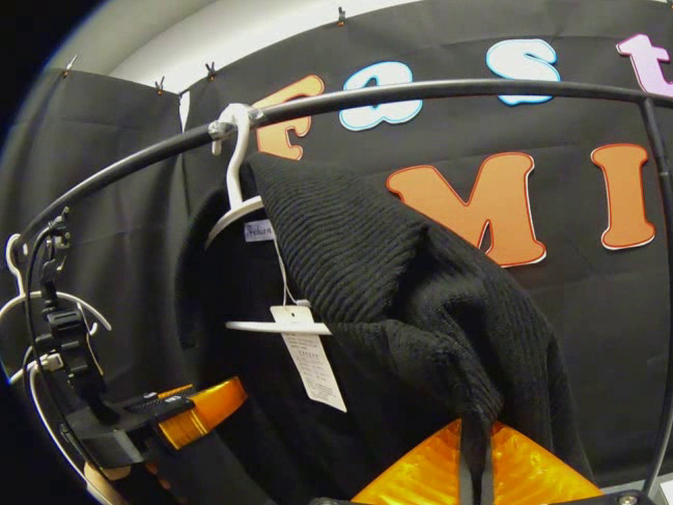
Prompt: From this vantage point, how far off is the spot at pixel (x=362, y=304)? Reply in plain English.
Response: The range from the camera to the spot at pixel (x=362, y=304) is 0.132 meters.

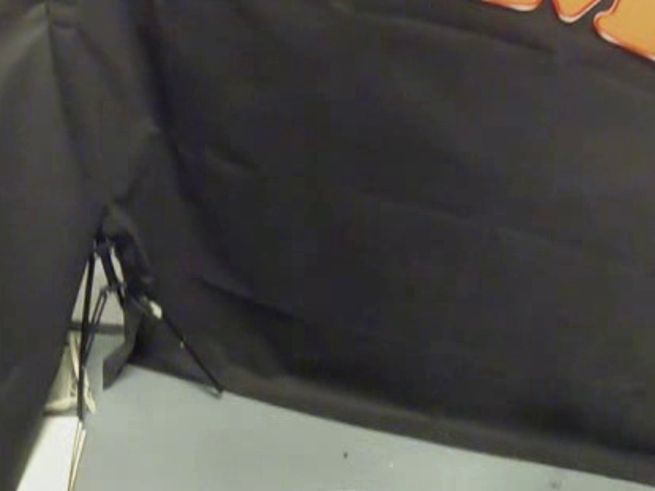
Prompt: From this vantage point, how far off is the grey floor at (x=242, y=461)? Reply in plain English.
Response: The range from the camera to the grey floor at (x=242, y=461) is 0.998 meters.

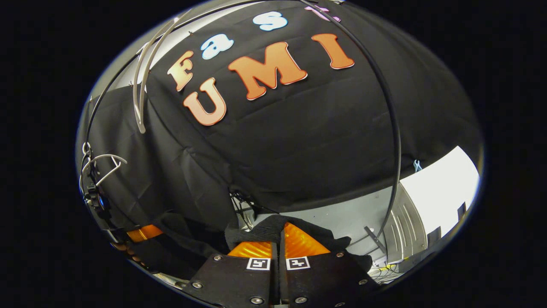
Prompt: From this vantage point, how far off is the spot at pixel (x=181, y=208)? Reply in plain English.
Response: The range from the camera to the spot at pixel (x=181, y=208) is 0.804 meters.

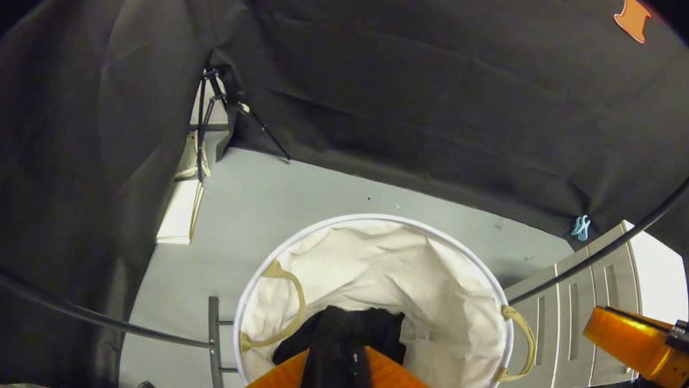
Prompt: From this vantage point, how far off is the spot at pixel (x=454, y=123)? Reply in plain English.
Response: The range from the camera to the spot at pixel (x=454, y=123) is 0.836 meters.

